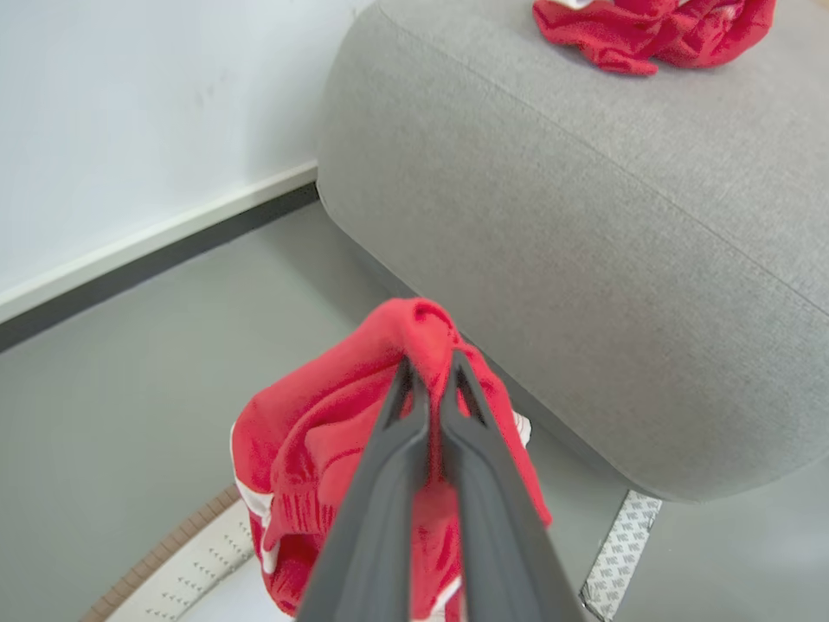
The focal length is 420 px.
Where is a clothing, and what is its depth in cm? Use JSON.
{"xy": [694, 35], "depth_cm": 30.3}
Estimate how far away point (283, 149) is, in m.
0.565
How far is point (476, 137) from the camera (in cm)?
33.5
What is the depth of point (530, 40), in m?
0.346
